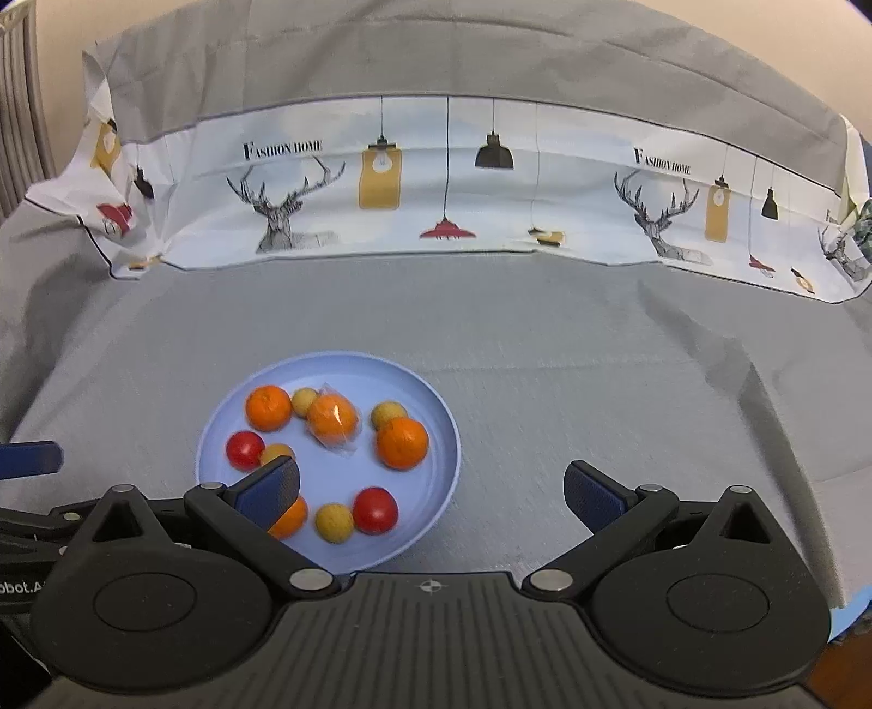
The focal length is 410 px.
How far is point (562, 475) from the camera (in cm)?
29.6
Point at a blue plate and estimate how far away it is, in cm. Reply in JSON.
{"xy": [331, 476], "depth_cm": 28.8}
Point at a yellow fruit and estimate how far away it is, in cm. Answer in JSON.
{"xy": [334, 523], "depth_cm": 24.1}
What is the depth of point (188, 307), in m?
0.430
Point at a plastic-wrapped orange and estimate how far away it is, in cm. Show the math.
Location: (331, 417)
Edge pixels: (314, 400), (351, 438)
Span in pixels = sqrt((351 - 314)**2 + (438 - 400)**2) = 53 px
True span ~ 4.0 cm
Distance from the camera = focal length * true span / span in pixels = 410 * 4.0 / 53 = 30.9 cm
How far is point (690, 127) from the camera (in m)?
0.514
